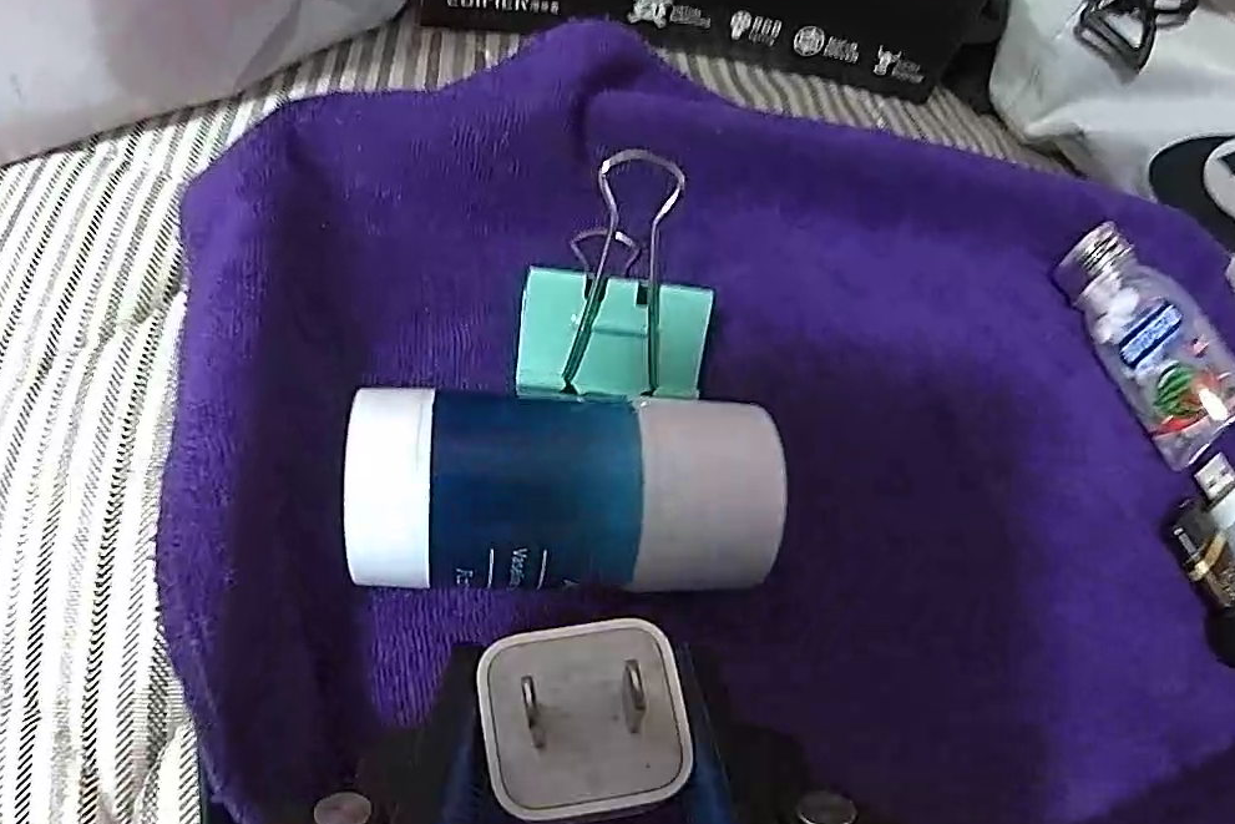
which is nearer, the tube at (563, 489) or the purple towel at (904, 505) The tube
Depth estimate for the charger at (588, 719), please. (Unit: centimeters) 10 cm
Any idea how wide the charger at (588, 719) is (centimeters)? 3 cm
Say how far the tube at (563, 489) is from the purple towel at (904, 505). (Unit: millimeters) 94 mm
